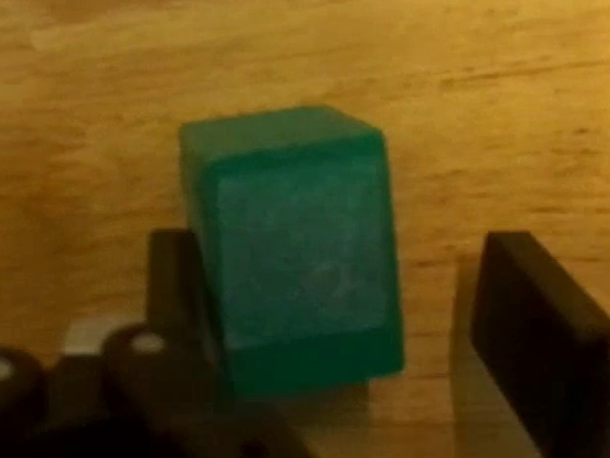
Prompt: what depth is the surface at (68, 94) at
Response: 165 millimeters.

Prompt: I need to know which of the surface at (563, 335) and the surface at (512, 242) is farther from the camera.
Response: The surface at (512, 242).

Prompt: What's the camera-distance offset of the surface at (488, 180) beyond the surface at (129, 372)?
Response: 66 millimeters.

Prompt: Estimate depth: the surface at (577, 56).
Response: 181 millimeters.

Prompt: Camera distance of the surface at (589, 170)?
Response: 185 millimeters.

Prompt: Length of the straight line joining the surface at (129, 372) and the surface at (589, 170)?
Response: 104 millimeters.

